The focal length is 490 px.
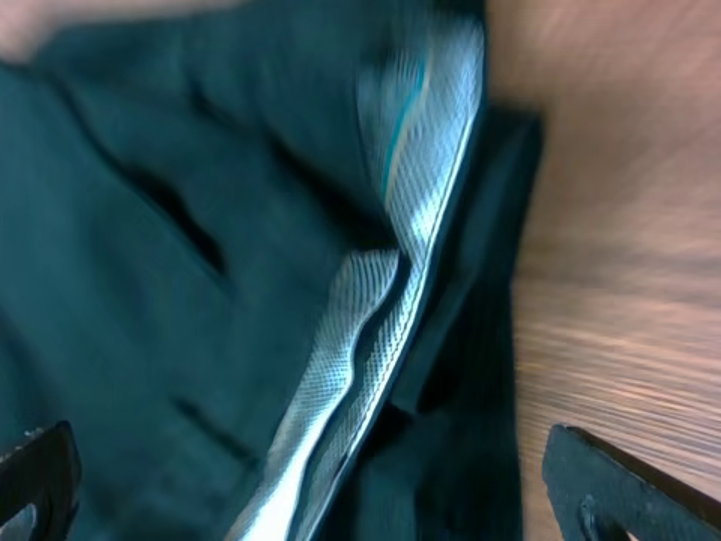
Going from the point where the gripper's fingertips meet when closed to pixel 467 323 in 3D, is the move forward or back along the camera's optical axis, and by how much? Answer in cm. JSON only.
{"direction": "forward", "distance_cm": 6.6}

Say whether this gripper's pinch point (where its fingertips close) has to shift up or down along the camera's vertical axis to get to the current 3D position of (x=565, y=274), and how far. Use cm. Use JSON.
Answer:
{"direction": "up", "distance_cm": 3.3}

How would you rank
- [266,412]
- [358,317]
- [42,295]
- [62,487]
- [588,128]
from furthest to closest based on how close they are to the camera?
[42,295], [266,412], [358,317], [588,128], [62,487]

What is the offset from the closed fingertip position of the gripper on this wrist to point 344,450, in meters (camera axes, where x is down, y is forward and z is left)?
(0.032, 0.085, -0.002)

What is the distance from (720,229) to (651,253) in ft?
0.053

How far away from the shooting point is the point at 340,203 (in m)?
0.181

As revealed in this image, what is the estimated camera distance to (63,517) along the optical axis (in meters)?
0.085

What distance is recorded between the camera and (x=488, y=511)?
160 millimetres

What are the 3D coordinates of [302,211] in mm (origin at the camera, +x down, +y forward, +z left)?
(-23, 187, 23)

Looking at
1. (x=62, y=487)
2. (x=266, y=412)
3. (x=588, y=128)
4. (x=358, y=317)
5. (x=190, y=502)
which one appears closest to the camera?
(x=62, y=487)

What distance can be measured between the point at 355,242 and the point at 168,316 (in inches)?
4.06

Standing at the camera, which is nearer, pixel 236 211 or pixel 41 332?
pixel 236 211

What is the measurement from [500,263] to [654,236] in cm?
4.1

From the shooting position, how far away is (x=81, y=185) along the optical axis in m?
0.247

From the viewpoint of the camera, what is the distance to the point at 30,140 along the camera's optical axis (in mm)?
268

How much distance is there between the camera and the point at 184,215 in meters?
0.215

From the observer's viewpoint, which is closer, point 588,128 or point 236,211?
point 588,128

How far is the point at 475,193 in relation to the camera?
0.158m

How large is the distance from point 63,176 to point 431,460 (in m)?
0.237

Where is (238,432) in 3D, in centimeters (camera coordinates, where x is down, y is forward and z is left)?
(6.9, 20.5, 5.3)

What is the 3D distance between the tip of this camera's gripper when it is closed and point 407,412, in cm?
8.1

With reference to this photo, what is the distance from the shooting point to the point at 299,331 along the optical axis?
0.190m

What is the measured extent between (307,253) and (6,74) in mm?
244

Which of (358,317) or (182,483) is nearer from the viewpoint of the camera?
(358,317)

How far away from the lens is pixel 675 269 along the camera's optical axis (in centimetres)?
13.8

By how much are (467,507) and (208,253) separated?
141 mm

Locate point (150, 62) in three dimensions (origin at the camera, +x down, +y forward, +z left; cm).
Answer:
(-9.9, 22.3, 10.0)
